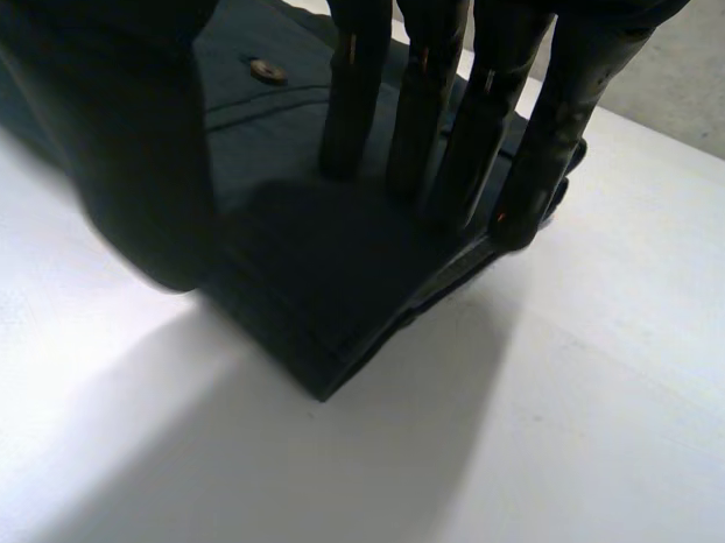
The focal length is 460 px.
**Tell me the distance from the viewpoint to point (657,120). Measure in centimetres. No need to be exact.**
about 59 centimetres

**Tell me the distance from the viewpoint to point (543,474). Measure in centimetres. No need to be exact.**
about 13 centimetres

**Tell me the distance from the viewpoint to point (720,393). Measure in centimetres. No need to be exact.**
about 18 centimetres

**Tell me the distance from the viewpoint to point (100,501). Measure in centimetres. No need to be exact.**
about 11 centimetres

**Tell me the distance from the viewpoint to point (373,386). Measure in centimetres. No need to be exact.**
about 14 centimetres

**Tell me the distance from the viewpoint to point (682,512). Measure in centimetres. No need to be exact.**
about 13 centimetres

